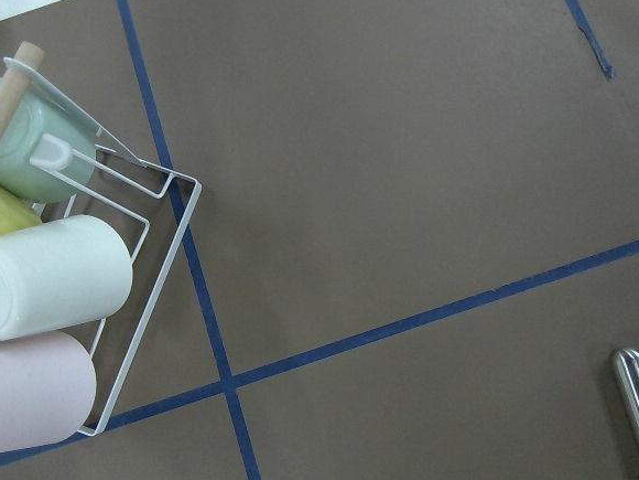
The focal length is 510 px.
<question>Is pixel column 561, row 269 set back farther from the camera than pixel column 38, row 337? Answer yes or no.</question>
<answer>Yes.</answer>
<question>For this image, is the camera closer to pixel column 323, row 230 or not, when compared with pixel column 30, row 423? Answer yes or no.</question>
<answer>No.</answer>
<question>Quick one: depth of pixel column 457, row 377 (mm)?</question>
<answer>414 mm.</answer>
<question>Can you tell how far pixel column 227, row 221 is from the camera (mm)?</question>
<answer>451 mm.</answer>
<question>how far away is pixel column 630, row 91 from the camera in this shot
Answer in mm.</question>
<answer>452 mm.</answer>
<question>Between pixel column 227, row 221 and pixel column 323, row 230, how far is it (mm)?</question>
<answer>85 mm.</answer>
